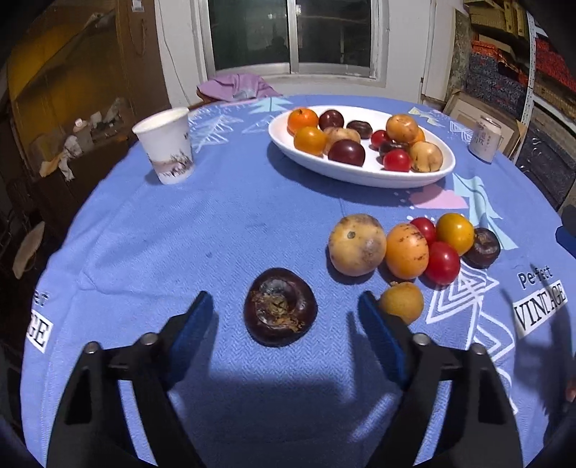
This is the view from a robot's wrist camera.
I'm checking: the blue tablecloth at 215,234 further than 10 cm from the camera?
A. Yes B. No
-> A
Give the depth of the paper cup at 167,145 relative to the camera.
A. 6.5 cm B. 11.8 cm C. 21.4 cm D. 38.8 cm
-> C
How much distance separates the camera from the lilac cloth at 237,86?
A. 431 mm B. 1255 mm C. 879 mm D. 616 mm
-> C
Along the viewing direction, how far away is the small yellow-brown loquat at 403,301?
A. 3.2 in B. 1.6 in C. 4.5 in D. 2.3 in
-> C
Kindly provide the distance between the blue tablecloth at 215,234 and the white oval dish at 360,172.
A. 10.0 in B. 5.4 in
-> B
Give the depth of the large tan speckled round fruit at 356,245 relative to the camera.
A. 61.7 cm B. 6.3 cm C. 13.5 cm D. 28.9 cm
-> C
